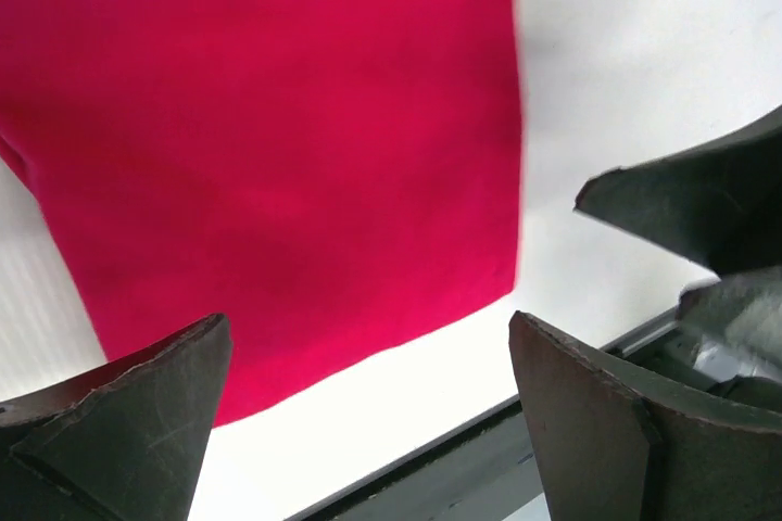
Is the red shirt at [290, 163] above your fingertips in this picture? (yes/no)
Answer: yes
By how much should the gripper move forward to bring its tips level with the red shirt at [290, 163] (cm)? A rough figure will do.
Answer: 9
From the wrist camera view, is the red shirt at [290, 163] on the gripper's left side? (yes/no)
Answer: yes
